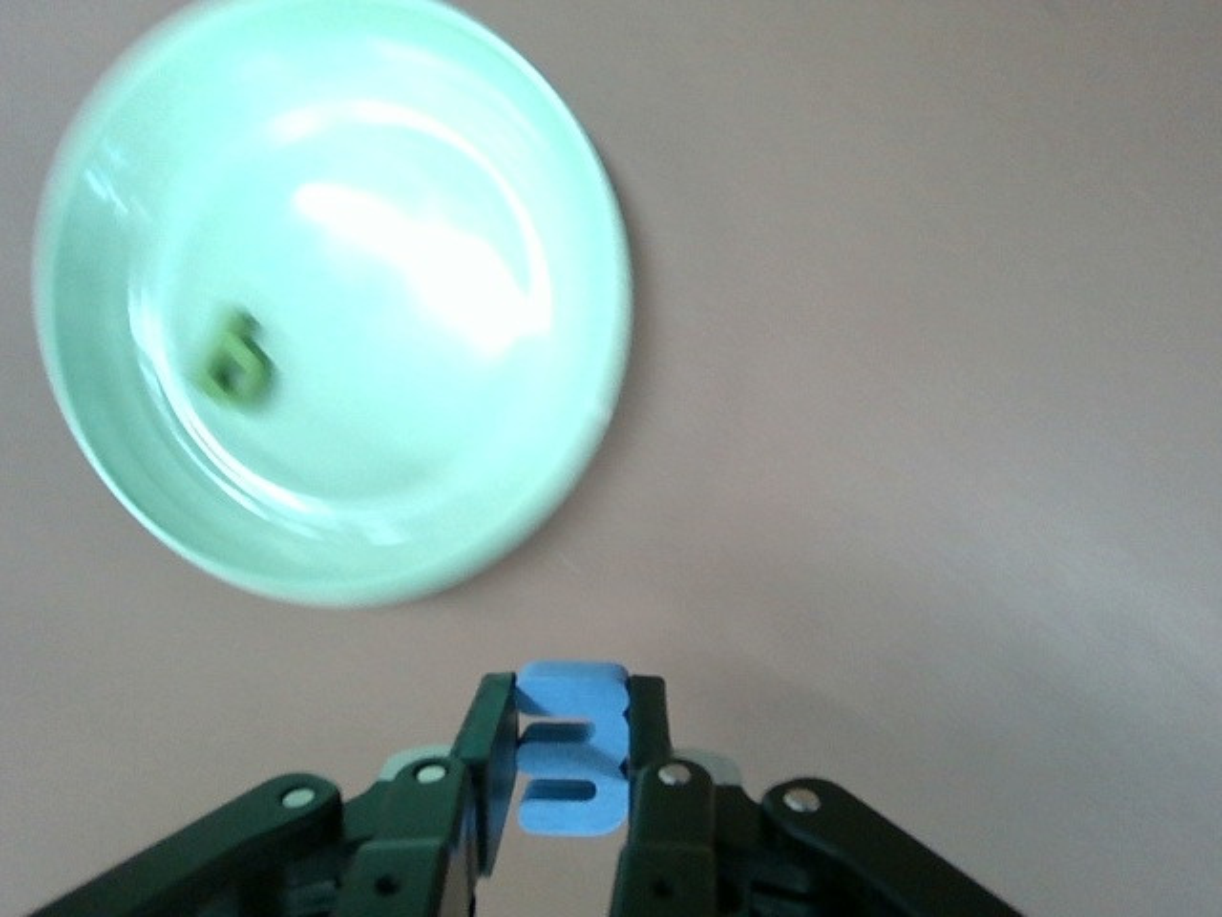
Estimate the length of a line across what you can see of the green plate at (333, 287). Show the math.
Real size: about 20.0 cm
Edges: (37, 302), (629, 302)
Apparent size = 629 - 37 = 592 px
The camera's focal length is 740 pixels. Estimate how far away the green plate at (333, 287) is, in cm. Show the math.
Depth = focal length * real size / apparent size = 740 * 20.0 / 592 = 25.0 cm
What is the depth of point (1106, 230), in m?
0.24
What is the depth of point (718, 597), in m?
0.26
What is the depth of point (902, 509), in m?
0.25
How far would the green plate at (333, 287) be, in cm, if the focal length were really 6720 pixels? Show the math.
Depth = focal length * real size / apparent size = 6720 * 20.0 / 592 = 227.0 cm
